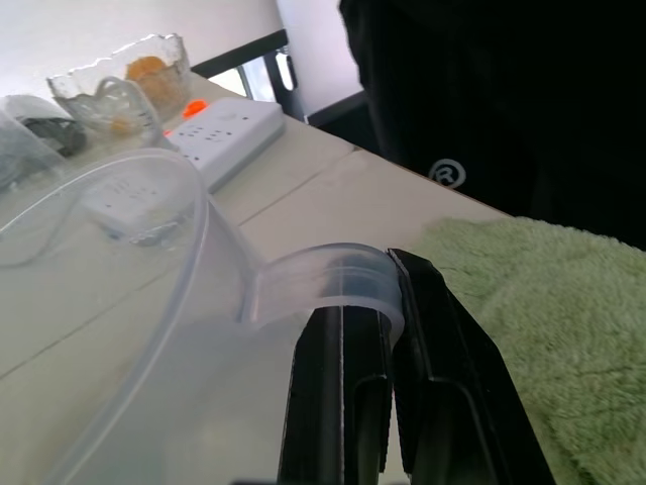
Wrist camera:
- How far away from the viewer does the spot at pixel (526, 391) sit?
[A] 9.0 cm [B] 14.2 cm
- B
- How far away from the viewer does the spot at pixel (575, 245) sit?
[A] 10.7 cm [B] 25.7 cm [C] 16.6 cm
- C
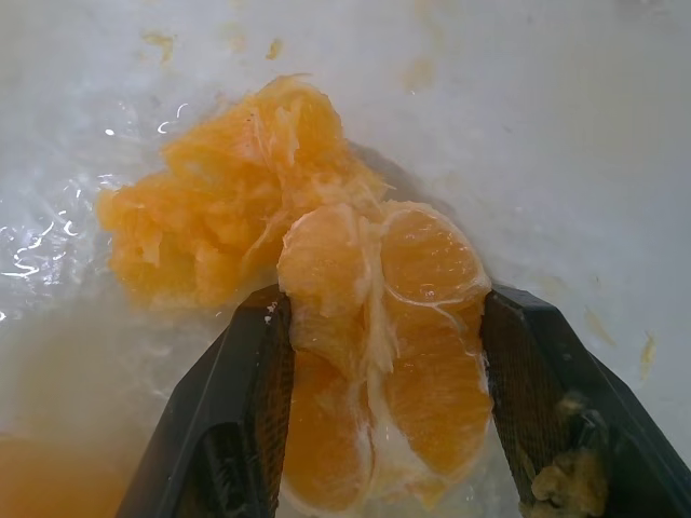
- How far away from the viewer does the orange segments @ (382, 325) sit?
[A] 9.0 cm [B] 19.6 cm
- A
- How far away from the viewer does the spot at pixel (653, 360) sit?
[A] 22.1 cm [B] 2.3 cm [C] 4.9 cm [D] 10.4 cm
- D
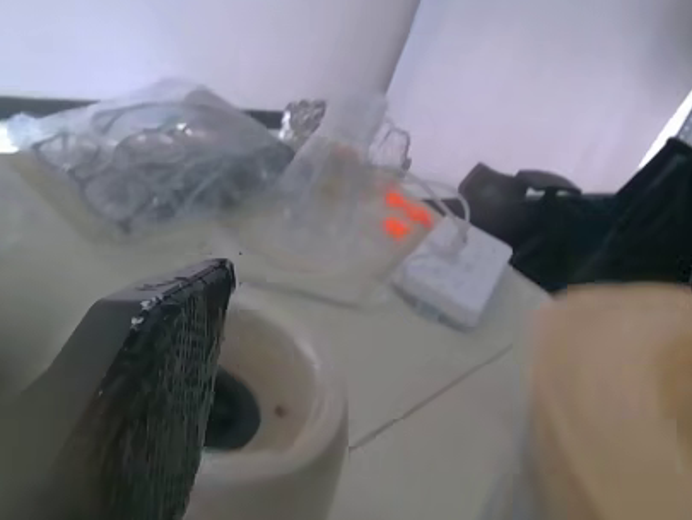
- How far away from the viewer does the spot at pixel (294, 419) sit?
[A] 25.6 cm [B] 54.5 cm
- A
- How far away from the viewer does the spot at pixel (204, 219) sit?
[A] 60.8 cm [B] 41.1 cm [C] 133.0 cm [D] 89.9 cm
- A
